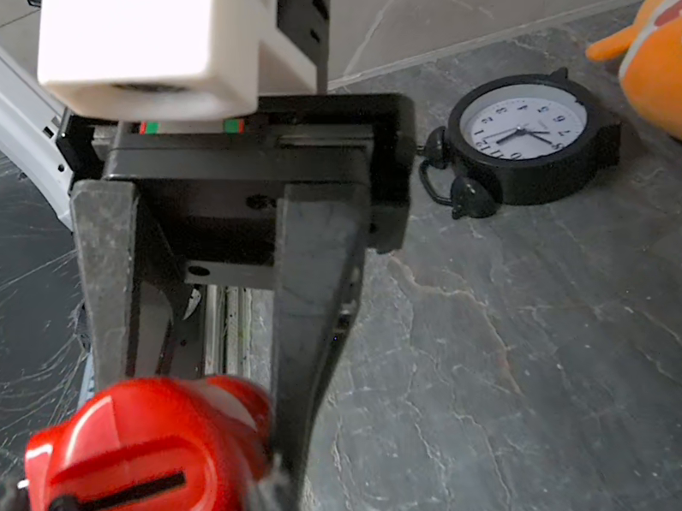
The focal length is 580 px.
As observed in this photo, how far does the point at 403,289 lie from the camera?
0.505 meters

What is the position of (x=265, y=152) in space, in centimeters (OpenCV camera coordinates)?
(-2.0, -2.6, 15.6)

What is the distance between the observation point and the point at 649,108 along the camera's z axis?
0.495 m

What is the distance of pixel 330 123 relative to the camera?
0.545 feet

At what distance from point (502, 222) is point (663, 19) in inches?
6.76

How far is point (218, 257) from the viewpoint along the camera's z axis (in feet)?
0.620

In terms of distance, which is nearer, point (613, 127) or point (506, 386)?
point (506, 386)

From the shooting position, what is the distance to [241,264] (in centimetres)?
19.3

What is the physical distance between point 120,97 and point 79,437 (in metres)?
0.057

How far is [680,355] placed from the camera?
1.465ft

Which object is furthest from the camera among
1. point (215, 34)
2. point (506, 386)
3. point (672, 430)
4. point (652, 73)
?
point (652, 73)

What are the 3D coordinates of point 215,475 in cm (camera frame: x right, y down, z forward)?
(-2.2, 3.5, 10.2)

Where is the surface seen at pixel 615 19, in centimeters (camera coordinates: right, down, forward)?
(24.3, -21.2, 63.5)

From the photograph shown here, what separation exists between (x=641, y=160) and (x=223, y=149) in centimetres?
45.3

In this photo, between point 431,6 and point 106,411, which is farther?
point 431,6

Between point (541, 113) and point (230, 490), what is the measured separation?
0.488 meters

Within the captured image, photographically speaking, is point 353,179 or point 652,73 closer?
point 353,179

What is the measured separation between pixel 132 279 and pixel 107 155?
37 mm

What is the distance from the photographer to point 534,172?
1.662 ft

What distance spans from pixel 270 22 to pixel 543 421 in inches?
14.63

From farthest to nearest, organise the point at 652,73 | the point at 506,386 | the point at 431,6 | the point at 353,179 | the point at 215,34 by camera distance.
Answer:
the point at 431,6
the point at 652,73
the point at 506,386
the point at 353,179
the point at 215,34

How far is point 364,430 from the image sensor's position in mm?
445

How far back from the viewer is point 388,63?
0.749 meters
